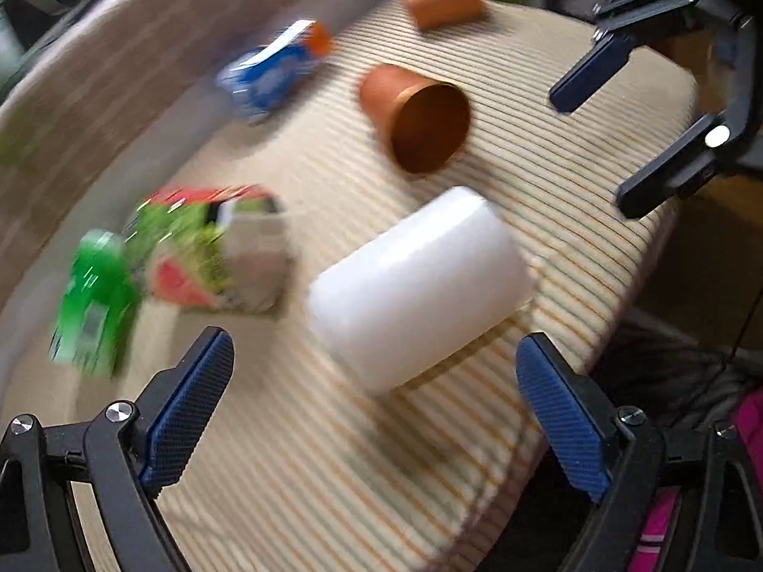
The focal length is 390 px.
The white cup — how wide is it in reality?
(a) 0.068 meters
(b) 0.032 meters
(c) 0.147 meters
-> a
Guess the length of the white cup.
(a) 0.239 meters
(b) 0.154 meters
(c) 0.099 meters
-> c
